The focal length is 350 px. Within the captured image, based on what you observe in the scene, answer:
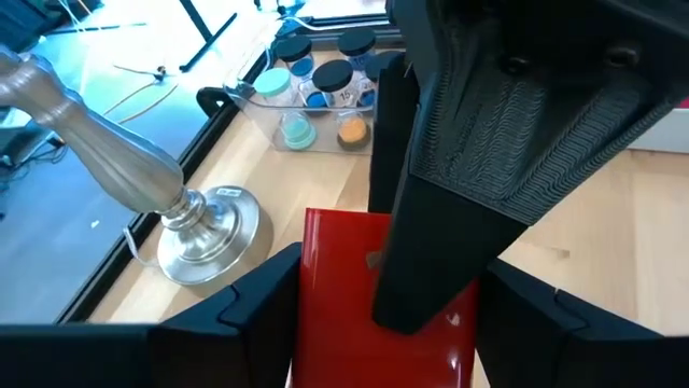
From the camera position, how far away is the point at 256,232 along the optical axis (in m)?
0.376

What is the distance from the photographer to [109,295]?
416 mm

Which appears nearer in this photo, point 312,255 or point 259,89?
point 312,255

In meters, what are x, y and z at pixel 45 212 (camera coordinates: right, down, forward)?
(-1.801, 0.090, 2.055)

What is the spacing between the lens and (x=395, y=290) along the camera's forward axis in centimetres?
8.0

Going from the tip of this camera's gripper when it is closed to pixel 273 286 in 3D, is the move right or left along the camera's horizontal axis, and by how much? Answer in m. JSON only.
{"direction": "left", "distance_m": 0.026}

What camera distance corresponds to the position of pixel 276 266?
0.281 feet

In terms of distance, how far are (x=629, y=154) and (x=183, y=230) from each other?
0.453 m

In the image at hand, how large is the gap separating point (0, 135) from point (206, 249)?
131.17 inches

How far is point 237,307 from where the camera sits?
65 mm

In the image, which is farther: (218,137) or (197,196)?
(218,137)

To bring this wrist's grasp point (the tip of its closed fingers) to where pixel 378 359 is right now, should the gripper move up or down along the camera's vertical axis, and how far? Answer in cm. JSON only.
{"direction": "down", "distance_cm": 1.9}

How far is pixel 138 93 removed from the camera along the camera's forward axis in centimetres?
269.4

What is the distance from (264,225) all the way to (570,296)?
35.0 cm

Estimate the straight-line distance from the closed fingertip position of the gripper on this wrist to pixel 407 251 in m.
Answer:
0.034

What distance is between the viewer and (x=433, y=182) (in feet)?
0.230

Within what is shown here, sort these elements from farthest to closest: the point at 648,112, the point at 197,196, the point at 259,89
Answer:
the point at 259,89
the point at 197,196
the point at 648,112

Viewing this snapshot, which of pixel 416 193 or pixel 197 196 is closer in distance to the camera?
pixel 416 193

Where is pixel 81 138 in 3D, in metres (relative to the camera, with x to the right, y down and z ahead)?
(-0.199, -0.044, 0.257)

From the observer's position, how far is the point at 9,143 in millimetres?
2553

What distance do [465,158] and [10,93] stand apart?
29.2 centimetres

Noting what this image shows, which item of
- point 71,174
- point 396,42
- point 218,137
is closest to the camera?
point 396,42

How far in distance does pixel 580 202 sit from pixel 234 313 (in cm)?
36.0

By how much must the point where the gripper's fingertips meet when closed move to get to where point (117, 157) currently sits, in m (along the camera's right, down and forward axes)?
(-0.192, -0.051, 0.165)

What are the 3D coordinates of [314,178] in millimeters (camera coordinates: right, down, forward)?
(-41, -24, 442)

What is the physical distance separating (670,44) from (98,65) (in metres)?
4.162

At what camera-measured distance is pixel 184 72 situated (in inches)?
105.93
